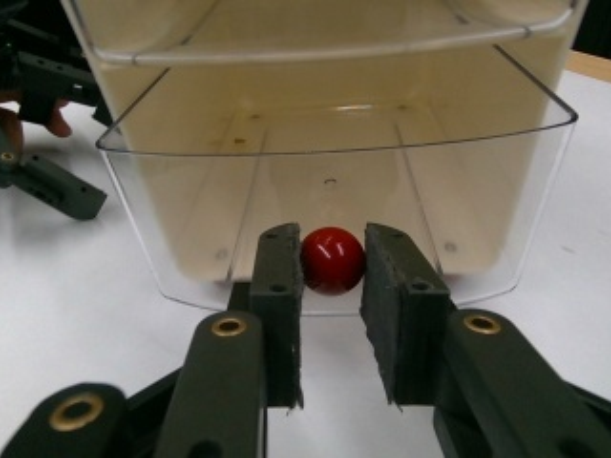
Given pixel x=142, y=39 and pixel x=117, y=239, return the one farther from the camera.
pixel x=117, y=239
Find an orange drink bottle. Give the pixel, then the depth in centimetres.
This image doesn't seem to have an orange drink bottle in it.
Pixel x=109, y=69 is how far from pixel x=2, y=291 in centimetres?
14.1 centimeters
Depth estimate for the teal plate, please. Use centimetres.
I can't see the teal plate here.
Looking at this photo, what's the depth of the red knob in centimetres?
9.8 centimeters
